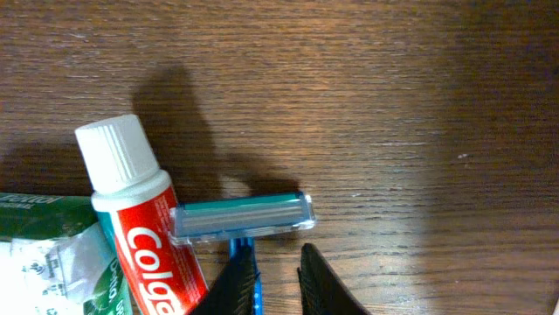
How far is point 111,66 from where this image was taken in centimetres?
8.8

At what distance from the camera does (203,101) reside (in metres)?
0.090

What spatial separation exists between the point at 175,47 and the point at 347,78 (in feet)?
0.173

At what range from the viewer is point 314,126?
0.091m

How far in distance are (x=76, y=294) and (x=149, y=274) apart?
22 millimetres

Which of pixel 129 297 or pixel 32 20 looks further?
pixel 129 297

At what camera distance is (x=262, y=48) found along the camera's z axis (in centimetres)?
8.5

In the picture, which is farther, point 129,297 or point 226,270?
point 129,297

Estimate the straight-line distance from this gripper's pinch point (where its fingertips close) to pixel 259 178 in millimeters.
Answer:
27

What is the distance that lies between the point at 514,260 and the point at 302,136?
3.51 inches

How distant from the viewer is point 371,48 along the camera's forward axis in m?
0.083

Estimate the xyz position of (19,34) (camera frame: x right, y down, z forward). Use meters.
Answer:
(-0.080, -0.038, 0.087)

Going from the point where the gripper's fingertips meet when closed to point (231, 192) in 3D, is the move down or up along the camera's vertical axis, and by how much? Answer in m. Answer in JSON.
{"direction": "up", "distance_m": 0.022}

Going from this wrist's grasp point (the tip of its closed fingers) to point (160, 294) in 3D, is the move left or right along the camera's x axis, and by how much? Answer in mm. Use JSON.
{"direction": "left", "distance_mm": 35}

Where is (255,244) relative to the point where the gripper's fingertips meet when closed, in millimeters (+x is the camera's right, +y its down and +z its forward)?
(-8, -2, 9)

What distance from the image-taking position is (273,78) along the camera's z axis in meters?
0.087

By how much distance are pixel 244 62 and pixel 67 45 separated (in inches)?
2.17

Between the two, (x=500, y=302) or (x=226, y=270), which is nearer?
(x=226, y=270)

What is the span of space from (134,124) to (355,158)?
0.067 m

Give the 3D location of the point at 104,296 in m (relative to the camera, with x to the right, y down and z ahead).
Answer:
(-0.055, 0.043, 0.088)

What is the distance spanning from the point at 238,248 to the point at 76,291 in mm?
48

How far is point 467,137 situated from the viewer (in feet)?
0.293

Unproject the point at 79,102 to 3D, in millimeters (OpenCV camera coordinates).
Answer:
(-66, -18, 92)

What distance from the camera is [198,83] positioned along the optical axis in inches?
3.48

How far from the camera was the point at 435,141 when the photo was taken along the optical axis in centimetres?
9.0
